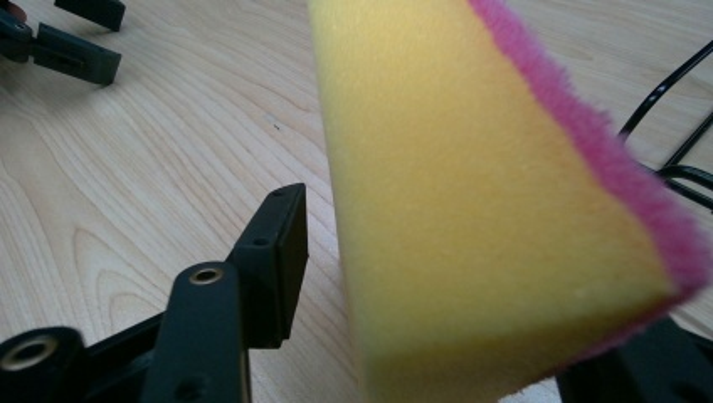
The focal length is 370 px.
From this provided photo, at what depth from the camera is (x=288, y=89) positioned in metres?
0.226

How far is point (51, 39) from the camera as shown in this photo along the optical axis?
20.6cm

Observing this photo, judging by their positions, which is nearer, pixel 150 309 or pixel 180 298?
pixel 180 298

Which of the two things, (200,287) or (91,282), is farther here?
(91,282)

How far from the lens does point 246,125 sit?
20.8 centimetres

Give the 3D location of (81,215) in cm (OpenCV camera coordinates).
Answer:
(-13.2, 0.7, 17.5)

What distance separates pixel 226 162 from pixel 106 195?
0.060m

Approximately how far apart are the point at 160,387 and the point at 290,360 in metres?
0.088

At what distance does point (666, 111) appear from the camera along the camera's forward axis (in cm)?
19.7

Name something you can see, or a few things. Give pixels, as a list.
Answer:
- sponge (495, 202)

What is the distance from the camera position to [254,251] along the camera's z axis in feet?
0.254

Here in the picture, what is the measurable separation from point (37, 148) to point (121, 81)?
0.067 m

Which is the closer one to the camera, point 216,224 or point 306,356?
point 306,356

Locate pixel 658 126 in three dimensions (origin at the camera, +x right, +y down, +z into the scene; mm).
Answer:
(159, -39, 191)

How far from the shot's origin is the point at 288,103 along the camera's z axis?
217 mm

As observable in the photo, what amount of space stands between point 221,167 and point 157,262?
0.187 feet

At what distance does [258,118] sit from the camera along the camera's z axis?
0.691 ft

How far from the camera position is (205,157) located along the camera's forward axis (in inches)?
7.64
